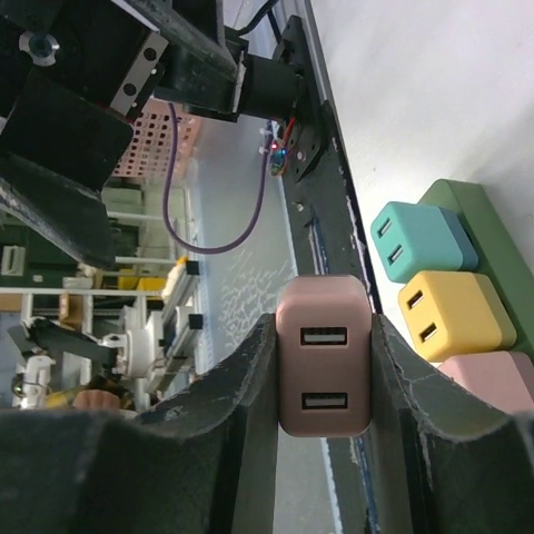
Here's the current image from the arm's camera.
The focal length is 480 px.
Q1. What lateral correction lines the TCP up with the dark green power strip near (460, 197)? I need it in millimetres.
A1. 76 mm right

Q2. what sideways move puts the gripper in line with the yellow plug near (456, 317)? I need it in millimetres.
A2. 58 mm right

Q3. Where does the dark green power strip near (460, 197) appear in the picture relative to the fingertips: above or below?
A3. above

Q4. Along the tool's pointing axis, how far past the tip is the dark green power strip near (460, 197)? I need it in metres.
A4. 0.126 m

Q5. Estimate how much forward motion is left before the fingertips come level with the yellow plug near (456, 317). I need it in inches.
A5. 1.5 in

